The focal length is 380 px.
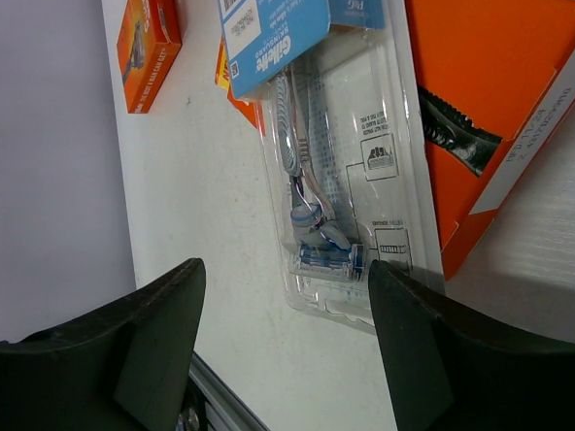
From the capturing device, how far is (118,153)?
75.3 cm

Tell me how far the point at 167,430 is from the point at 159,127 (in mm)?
428

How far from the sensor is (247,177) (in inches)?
11.55

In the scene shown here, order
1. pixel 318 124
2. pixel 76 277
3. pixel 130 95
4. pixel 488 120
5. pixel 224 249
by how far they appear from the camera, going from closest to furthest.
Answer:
pixel 488 120 → pixel 318 124 → pixel 224 249 → pixel 130 95 → pixel 76 277

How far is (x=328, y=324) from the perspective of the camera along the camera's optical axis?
228mm

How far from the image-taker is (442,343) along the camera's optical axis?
78 mm

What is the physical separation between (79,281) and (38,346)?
0.767 metres

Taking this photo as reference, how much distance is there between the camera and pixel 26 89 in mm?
666

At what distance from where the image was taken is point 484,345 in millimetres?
64

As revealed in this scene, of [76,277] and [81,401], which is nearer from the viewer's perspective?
[81,401]

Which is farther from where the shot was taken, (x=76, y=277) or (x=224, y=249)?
(x=76, y=277)

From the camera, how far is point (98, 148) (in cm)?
73.2

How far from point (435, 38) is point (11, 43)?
30.82 inches

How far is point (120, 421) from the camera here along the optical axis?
78mm

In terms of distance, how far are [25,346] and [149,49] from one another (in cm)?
39.3

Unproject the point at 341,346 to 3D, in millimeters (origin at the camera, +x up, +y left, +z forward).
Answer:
(-75, -31, 221)

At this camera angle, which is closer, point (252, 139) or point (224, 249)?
point (252, 139)

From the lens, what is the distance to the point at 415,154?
0.422 feet

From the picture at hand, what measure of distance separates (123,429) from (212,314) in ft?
1.077

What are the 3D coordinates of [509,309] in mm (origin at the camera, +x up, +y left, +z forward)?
(-33, -79, 135)

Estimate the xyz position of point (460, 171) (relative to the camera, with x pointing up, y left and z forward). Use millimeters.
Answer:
(14, -54, 118)

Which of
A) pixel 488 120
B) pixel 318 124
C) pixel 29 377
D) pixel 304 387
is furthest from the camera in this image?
pixel 304 387

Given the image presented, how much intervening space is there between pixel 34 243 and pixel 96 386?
2.461ft
